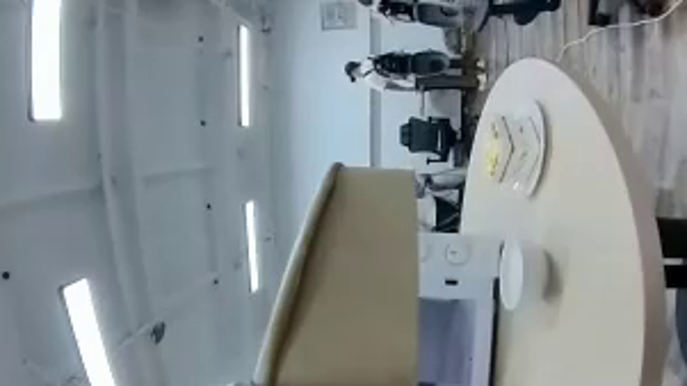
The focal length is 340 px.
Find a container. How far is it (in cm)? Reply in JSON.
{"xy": [345, 334], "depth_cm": 10.1}
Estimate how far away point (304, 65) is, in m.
4.759
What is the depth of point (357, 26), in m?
4.535
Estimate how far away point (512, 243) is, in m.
0.444
